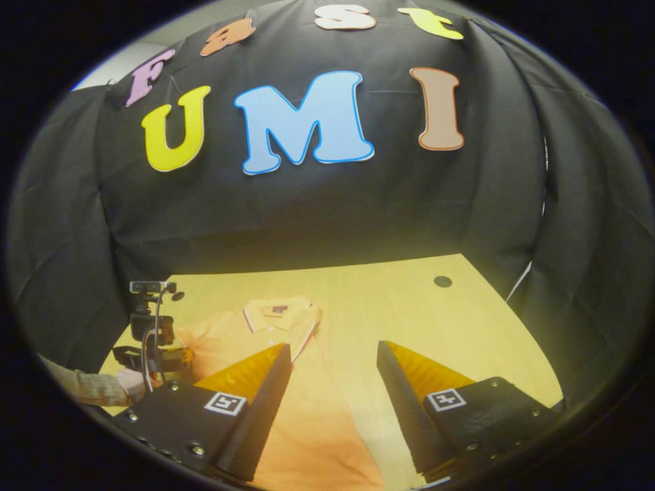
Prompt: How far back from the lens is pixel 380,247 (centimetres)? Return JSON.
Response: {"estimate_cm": 67}

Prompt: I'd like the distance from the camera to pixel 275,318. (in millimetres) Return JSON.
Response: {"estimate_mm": 481}

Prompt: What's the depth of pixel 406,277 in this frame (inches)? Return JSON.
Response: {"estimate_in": 23}

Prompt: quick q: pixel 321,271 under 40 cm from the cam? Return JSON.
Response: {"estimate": false}

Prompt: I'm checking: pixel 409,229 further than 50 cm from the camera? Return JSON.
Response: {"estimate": true}

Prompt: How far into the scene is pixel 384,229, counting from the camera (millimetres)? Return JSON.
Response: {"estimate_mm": 636}

